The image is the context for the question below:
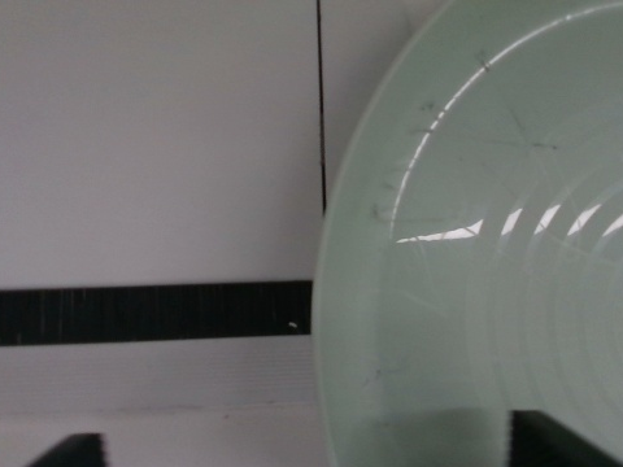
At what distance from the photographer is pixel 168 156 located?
15.6 cm

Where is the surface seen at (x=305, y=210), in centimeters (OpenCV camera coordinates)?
(-0.2, -0.6, 15.4)

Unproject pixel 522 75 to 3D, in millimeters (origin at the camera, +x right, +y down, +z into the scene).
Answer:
(56, -42, 154)

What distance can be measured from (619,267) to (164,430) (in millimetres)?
126

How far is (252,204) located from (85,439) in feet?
0.23

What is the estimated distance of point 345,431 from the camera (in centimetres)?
15.3

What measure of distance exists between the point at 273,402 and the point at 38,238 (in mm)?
74

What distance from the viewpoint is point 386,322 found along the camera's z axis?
0.16m

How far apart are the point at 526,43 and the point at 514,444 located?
101 millimetres

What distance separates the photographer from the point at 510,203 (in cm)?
15.5

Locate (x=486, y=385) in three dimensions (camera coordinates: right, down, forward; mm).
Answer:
(46, 41, 155)

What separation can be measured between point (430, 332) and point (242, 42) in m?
0.09

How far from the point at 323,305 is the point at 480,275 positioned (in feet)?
0.14

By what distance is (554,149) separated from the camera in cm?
15.4

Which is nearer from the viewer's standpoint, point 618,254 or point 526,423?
point 526,423

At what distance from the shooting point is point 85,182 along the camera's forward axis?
0.512 ft

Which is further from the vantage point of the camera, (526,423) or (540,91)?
(540,91)

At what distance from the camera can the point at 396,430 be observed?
6.14 inches

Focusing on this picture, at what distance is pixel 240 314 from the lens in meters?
0.15

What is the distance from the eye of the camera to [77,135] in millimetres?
157
